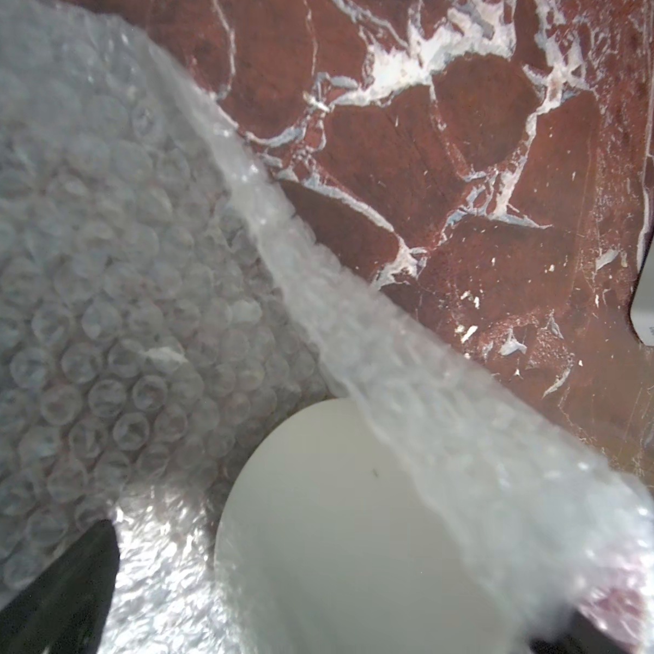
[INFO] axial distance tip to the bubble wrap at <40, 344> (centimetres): 1.6
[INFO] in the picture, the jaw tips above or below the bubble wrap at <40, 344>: below
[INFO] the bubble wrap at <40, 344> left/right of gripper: left
